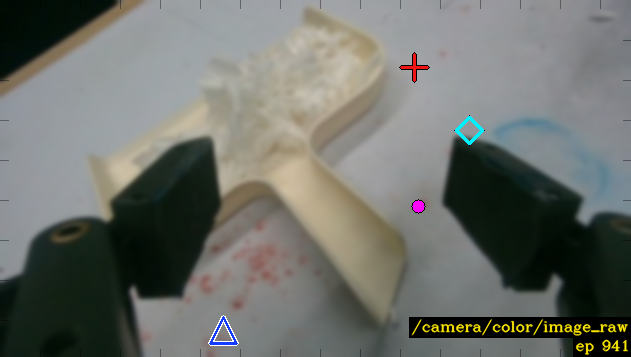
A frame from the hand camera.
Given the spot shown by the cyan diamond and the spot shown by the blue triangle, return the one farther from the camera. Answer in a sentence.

Comparing how far the spot shown by the cyan diamond and the spot shown by the blue triangle are from the camera, the farther is the spot shown by the cyan diamond.

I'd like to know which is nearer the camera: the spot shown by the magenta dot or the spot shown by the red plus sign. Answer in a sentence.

For the spot shown by the magenta dot versus the spot shown by the red plus sign, closer to the camera is the spot shown by the magenta dot.

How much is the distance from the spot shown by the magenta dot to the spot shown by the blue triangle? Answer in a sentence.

Measured point to point, the spot shown by the magenta dot and the spot shown by the blue triangle are 0.099 metres apart.

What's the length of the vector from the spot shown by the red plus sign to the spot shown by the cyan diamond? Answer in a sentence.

Taking depth into account, the spot shown by the red plus sign and the spot shown by the cyan diamond are 0.054 metres apart.

